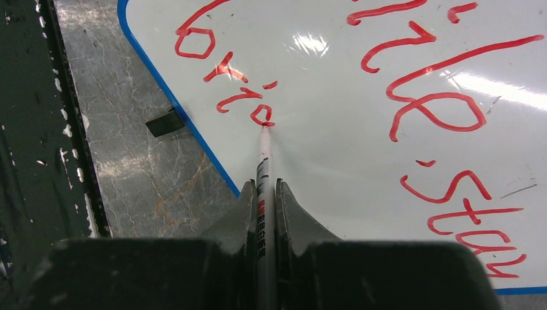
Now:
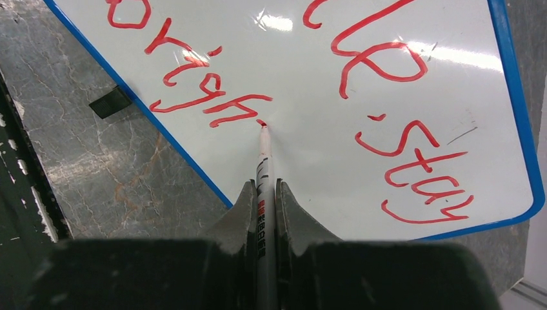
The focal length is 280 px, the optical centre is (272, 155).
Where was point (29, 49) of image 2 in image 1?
[102, 69]
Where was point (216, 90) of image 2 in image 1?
[266, 120]
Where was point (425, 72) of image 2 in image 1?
[483, 124]
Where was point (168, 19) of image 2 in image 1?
[230, 52]
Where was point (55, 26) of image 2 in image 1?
[126, 50]
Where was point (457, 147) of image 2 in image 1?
[512, 202]
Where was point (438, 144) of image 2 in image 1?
[490, 197]
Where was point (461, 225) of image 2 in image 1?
[509, 284]
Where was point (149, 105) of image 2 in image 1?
[199, 128]
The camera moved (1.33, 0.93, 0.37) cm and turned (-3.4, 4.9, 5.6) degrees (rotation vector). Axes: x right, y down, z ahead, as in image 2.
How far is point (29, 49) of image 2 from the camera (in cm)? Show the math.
Match in image 1: (102, 69)
Lens distortion: small
Corrected for the turn = (102, 69) rotated by (3.4, -4.9, -5.6) degrees = (54, 64)
Disparity in x = 54 - 29 = 25 px
Pixels from centre = 54 - 272 = -218 px
Depth = (focal length * move right - pixels from centre * move ahead) / disparity = (280 * 1.33 - (-218) * 0.37) / 25 = (372.4 - (-80.66)) / 25 = 453.06 / 25 = 18.1 cm
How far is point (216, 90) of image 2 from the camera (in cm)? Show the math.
Match in image 1: (266, 120)
Lens distortion: small
Corrected for the turn = (266, 120) rotated by (3.4, -4.9, -5.6) degrees = (238, 105)
Disparity in x = 238 - 216 = 22 px
Pixels from centre = 238 - 272 = -34 px
Depth = (focal length * move right - pixels from centre * move ahead) / disparity = (280 * 1.33 - (-34) * 0.37) / 22 = (372.4 - (-12.58)) / 22 = 384.98 / 22 = 17.5 cm
